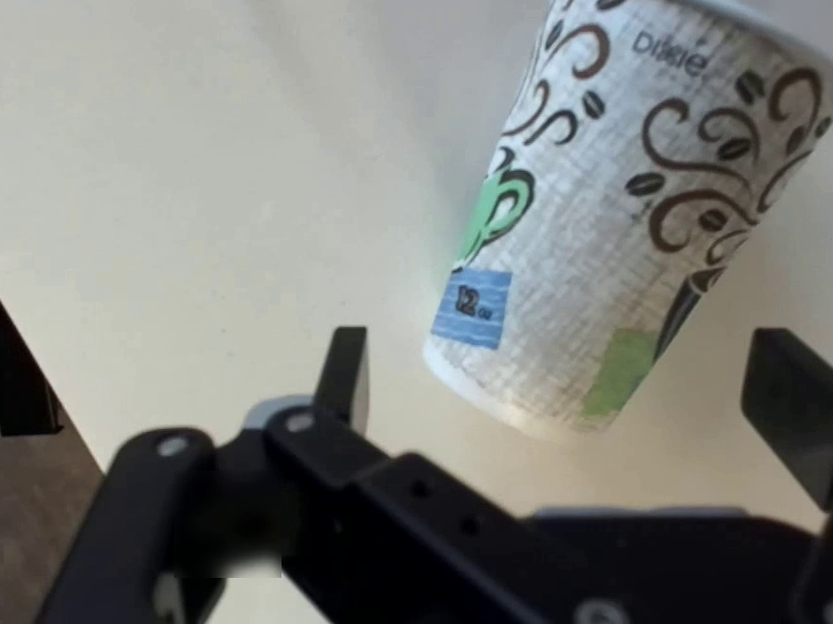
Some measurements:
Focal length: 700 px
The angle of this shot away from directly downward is 11°.
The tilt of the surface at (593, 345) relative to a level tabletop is 12°.
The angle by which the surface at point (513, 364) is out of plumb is 66°.
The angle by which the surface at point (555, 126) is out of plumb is 43°.
